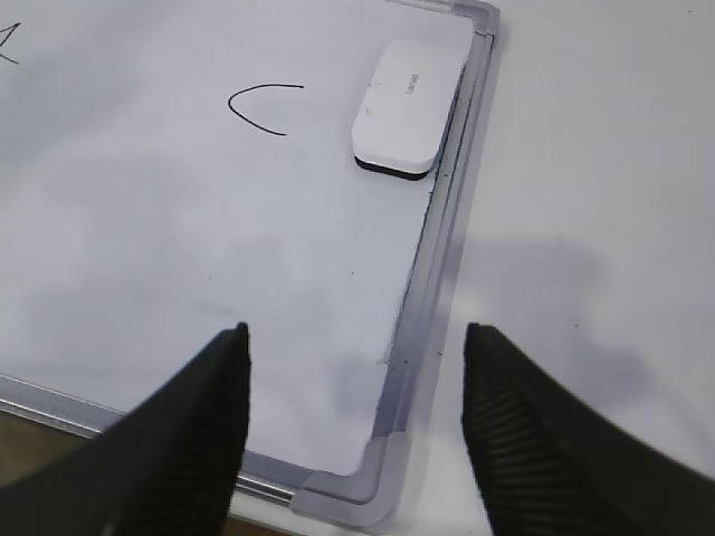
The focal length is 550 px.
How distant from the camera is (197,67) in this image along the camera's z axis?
17.35 inches

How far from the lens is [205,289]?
0.327 m

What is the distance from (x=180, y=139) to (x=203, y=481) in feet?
1.139

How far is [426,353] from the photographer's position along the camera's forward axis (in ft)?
1.043

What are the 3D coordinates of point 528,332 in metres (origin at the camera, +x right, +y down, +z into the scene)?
(0.101, 0.051, 0.328)

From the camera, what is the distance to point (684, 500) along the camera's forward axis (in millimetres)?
63

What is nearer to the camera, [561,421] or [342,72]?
[561,421]

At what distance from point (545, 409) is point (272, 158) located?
12.99 inches

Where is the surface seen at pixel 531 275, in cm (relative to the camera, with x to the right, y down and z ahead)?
(10.9, 1.8, 35.1)

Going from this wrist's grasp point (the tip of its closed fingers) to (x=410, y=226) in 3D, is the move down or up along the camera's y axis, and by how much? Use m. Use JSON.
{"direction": "up", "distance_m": 0.040}

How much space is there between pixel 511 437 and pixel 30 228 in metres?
0.347

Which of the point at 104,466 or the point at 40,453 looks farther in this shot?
the point at 40,453

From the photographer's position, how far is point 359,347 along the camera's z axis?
1.020ft

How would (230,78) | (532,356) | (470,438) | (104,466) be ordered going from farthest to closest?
(230,78)
(532,356)
(470,438)
(104,466)

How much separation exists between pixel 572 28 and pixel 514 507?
504 mm

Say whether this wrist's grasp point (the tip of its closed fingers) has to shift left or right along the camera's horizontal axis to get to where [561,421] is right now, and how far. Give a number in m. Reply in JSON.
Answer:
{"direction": "right", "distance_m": 0.031}

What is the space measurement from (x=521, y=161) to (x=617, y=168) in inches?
2.80

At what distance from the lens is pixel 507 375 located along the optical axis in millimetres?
95

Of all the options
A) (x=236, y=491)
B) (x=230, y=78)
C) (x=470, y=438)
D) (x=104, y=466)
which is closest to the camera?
(x=104, y=466)

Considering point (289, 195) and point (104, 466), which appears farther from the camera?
point (289, 195)

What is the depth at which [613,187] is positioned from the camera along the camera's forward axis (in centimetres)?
39.7

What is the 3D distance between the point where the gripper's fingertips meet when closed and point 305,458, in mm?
175

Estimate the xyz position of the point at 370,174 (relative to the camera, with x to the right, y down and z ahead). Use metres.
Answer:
(0.007, -0.051, 0.385)

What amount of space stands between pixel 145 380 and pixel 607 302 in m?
0.275

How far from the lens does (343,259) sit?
34.4 centimetres

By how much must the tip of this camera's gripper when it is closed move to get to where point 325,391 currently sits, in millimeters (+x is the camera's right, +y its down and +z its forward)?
(-17, 52, 175)

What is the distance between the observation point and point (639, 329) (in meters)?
0.333
